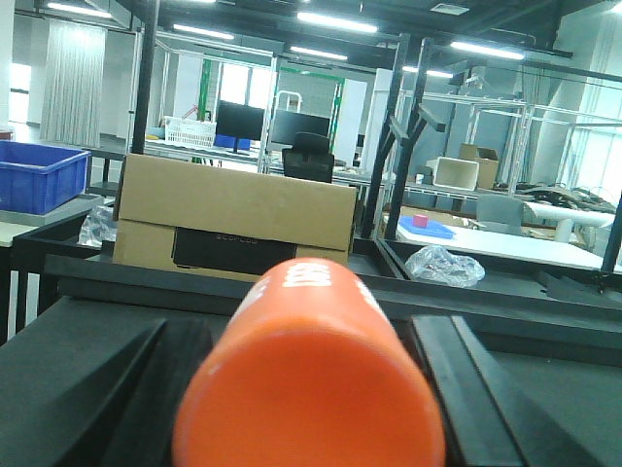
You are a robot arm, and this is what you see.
Ranking pixel (300,409) and the blue plastic crate near (39,175) by depth, the farther comes out as the blue plastic crate near (39,175).
As the crow flies, pixel (300,409) to the blue plastic crate near (39,175) is 1427 mm.
Of pixel (270,211) and pixel (522,404), the lower depth value goes to pixel (522,404).
In the real scene, pixel (522,404) and pixel (34,442) are separated by 73 mm, point to point.
The range from the camera to pixel (565,295) is 1705 mm.
Out of pixel (34,442) and pixel (513,305), the one further from the camera is pixel (513,305).
The distance from the camera to pixel (23,194) is 1321 mm.
